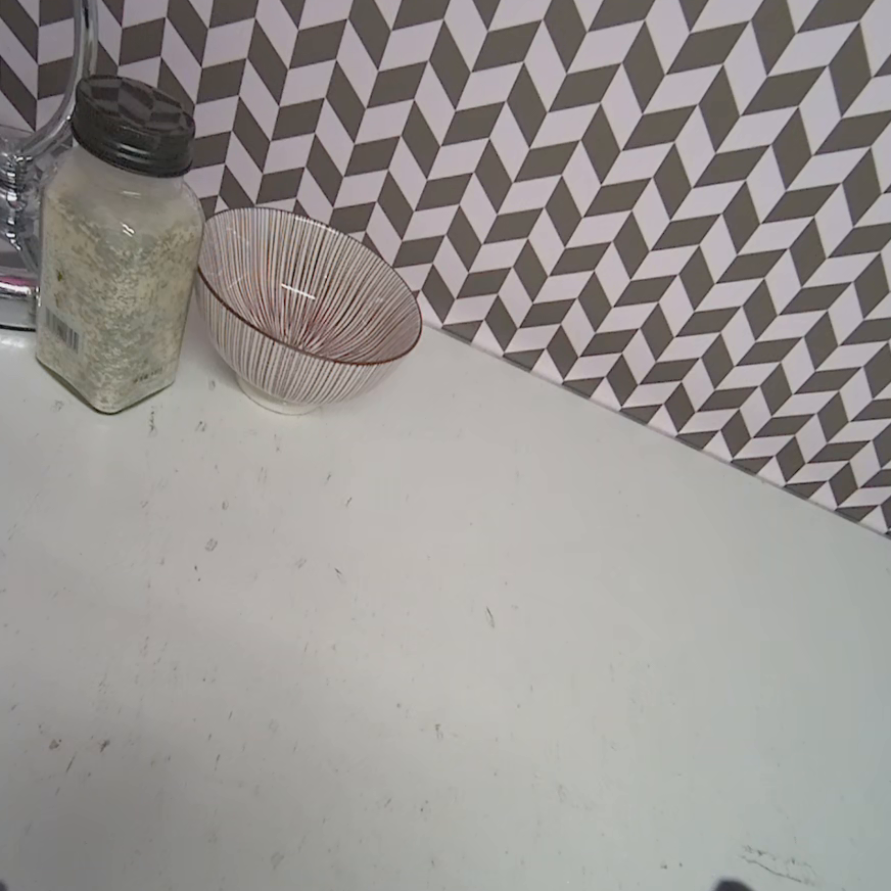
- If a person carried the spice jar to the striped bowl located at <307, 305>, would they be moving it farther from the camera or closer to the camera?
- Farther.
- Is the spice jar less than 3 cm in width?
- No.
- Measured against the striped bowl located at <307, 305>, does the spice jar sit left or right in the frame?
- Left.
